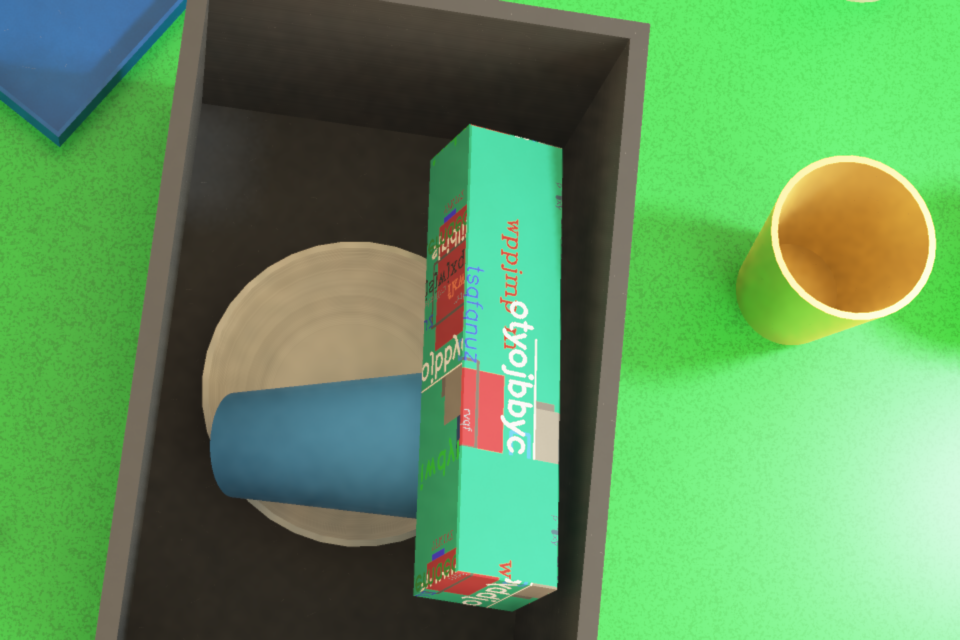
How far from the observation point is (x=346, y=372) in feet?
3.434

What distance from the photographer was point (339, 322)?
3.449ft

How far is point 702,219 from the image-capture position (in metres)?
1.100

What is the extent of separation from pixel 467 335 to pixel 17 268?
0.881 feet

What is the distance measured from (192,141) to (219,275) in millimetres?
92

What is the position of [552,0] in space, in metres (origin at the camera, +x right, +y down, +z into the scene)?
(0.038, -0.167, 1.116)

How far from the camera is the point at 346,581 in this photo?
102.7 centimetres

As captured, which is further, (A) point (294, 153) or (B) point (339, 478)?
(A) point (294, 153)

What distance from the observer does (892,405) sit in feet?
3.583

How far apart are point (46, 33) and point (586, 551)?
401 mm

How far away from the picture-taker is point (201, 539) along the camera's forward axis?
3.351ft

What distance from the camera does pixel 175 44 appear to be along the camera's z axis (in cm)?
108.0

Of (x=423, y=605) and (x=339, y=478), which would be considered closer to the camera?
(x=339, y=478)

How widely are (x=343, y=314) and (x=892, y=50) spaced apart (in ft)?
1.087

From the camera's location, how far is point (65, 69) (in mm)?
1065

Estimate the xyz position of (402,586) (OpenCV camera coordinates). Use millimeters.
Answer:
(-37, 128, 1030)

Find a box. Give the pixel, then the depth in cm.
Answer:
(491, 373), 89.0 cm
